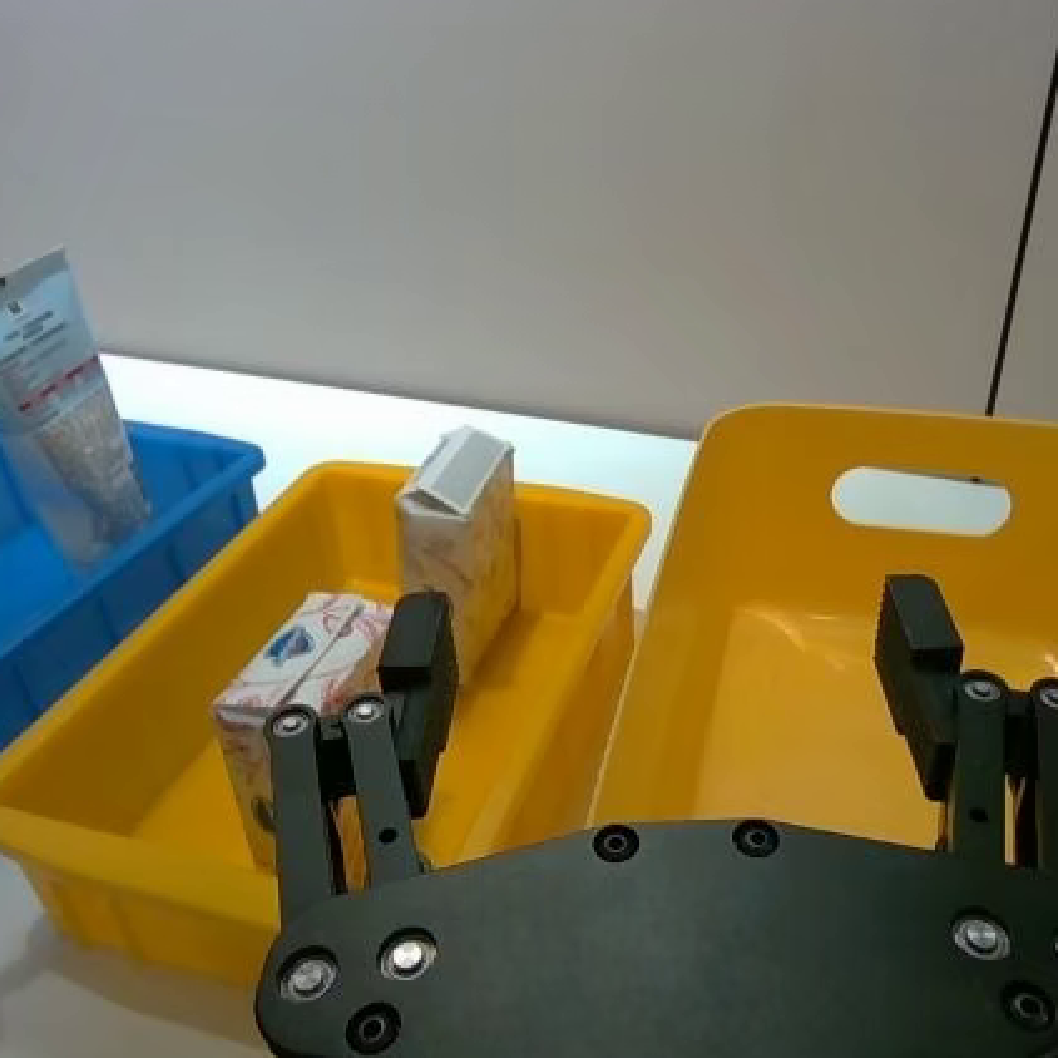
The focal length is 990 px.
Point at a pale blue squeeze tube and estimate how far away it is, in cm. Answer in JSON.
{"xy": [51, 397], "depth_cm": 45.6}
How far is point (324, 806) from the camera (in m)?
0.145
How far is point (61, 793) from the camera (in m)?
0.353
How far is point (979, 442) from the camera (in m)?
0.445
